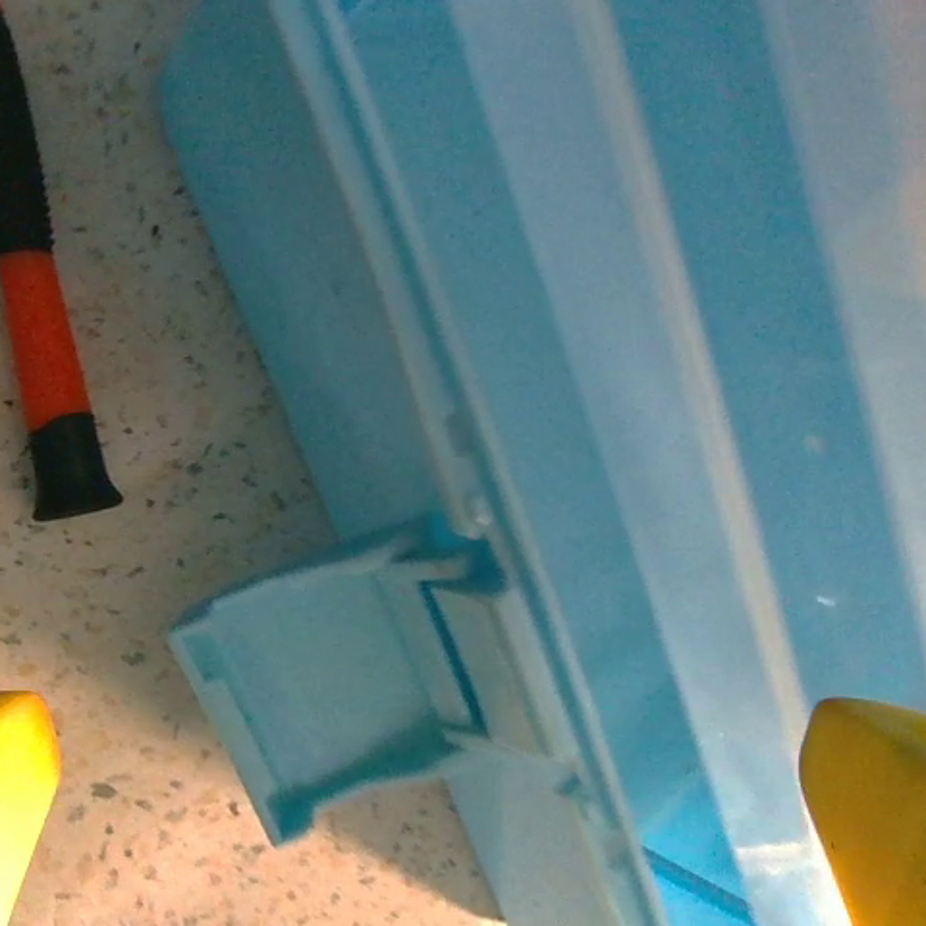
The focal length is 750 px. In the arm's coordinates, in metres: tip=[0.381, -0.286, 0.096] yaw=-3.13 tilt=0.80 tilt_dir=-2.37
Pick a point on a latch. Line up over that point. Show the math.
Latch: at (357, 676)
Spot straight below the gripper: (260, 665)
Error right in the picture ≈ 0.017 m
Error up in the picture ≈ -0.003 m
Picture right, in the arm's axes = (cos(yaw), sin(yaw)) = (cos(-3.13), sin(-3.13)) = (-1.000, -0.012)
Picture up, in the arm's axes = (-sin(yaw), cos(yaw)) = (0.012, -1.000)
Move = error right * picture right + error up * picture up = 0.017 * (-1.000, -0.012) + (-0.003) * (0.012, -1.000) = (-0.017, 0.003) m
New position = tip + move = (0.381, -0.286) + (-0.017, 0.003) = (0.364, -0.283) m
Length of the move = sqrt((-0.017)^2 + 0.003^2) = 0.017 m
Lined up already (within 0.02 m)? 0.017 < 0.02, so yes
